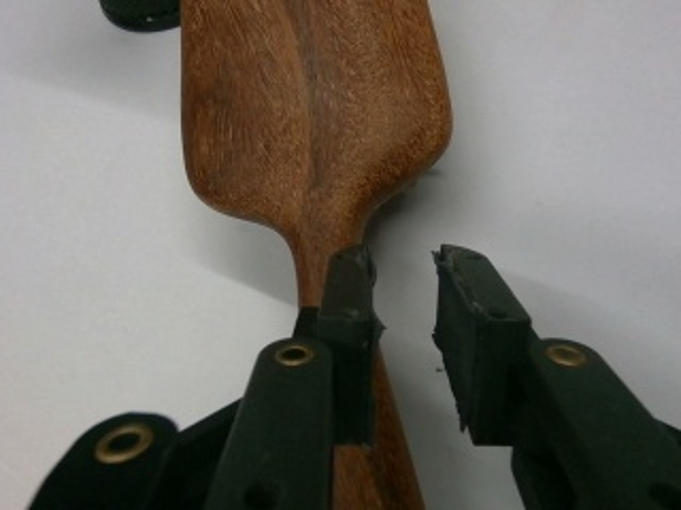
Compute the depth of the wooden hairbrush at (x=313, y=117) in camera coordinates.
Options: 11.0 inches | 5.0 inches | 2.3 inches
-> 5.0 inches
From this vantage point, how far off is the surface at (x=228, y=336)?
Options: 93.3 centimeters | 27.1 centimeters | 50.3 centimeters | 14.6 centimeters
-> 14.6 centimeters
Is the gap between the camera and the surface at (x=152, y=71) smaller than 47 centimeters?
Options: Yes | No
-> Yes
